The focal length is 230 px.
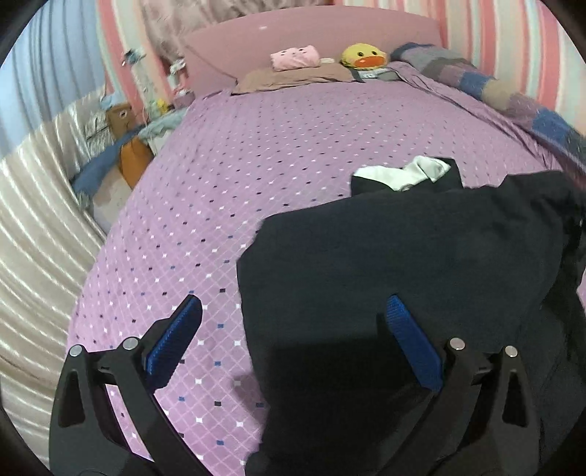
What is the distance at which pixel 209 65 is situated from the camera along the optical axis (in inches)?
45.96

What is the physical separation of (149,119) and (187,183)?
150.5 cm

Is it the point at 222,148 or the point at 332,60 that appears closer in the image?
the point at 222,148

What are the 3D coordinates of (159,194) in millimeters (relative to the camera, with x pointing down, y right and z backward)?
(-102, -340, -503)

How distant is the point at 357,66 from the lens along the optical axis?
3.681ft

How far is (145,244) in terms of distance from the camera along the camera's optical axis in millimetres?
384

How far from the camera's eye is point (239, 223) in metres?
0.385

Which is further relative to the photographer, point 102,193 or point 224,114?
point 102,193

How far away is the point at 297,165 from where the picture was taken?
484 millimetres

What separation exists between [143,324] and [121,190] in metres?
1.466

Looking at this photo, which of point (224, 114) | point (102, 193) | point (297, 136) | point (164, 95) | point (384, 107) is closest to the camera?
point (297, 136)

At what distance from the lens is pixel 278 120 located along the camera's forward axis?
0.705 m

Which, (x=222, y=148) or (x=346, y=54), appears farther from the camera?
(x=346, y=54)

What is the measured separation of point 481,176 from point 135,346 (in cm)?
62.6

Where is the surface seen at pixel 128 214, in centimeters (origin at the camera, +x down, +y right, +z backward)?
(-5.5, -43.5, -48.5)

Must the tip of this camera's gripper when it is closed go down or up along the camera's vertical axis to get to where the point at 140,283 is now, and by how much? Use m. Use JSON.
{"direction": "down", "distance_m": 0.049}

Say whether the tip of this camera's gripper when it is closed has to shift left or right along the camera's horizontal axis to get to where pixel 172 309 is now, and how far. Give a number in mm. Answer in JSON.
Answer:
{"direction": "left", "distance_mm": 173}

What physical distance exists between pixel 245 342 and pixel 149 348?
20.0 centimetres

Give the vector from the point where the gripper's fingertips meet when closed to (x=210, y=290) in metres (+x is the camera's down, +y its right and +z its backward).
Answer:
(0.044, -0.115, -0.168)

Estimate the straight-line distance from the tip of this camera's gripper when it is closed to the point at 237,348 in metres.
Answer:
0.161

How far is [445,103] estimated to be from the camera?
745 mm

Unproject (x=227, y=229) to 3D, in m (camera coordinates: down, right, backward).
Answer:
(-0.010, -0.113, -0.381)

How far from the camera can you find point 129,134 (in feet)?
4.163

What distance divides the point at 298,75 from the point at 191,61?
31.77 inches

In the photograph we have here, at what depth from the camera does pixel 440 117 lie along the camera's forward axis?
2.059 feet

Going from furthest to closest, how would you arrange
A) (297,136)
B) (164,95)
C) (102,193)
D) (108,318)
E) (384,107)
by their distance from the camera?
(164,95) > (102,193) > (384,107) > (297,136) > (108,318)

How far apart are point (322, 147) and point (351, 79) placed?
35.42 inches
